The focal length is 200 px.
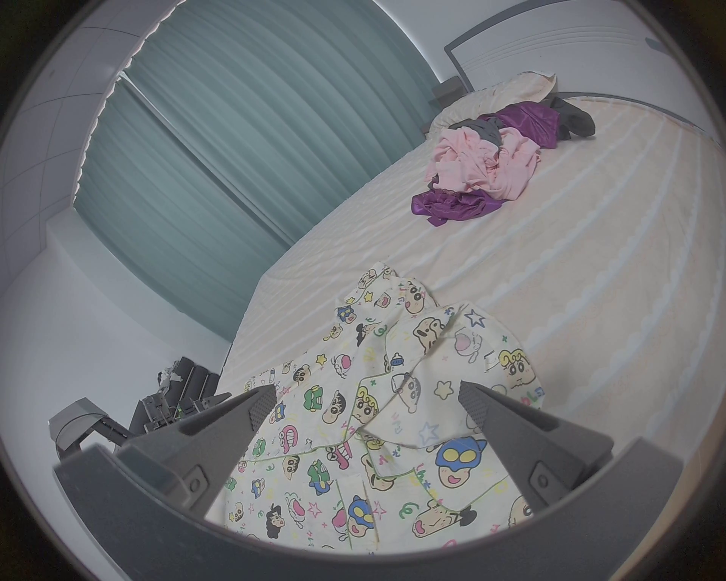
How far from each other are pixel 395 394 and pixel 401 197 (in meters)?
0.595

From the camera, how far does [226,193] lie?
125.2 cm

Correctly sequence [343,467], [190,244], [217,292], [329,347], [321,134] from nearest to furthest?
[343,467], [329,347], [321,134], [190,244], [217,292]

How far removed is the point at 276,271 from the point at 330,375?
98.3 centimetres

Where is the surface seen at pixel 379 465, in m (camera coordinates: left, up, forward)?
(-0.018, -0.189, 0.168)

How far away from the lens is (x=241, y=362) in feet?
2.125

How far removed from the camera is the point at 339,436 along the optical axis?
231 millimetres

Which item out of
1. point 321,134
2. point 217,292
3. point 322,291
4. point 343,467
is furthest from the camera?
point 217,292

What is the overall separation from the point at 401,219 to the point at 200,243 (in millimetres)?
1847

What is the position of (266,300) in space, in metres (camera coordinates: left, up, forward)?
(0.477, -0.044, 0.904)

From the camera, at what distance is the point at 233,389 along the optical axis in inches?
22.18

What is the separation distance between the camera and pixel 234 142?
1033 millimetres

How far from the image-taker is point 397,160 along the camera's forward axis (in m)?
1.325

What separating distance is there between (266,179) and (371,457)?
1.652m

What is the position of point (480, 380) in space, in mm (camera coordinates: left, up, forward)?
(-124, -94, 177)

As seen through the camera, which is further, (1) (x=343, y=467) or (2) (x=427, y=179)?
(2) (x=427, y=179)

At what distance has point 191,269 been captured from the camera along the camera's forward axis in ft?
5.088

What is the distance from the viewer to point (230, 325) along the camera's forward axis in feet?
6.739

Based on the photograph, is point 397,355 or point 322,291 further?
point 322,291

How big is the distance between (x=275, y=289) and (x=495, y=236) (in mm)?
907

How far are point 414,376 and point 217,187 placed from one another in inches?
71.07

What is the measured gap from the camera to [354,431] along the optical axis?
0.723ft

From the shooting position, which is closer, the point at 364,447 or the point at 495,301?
the point at 364,447
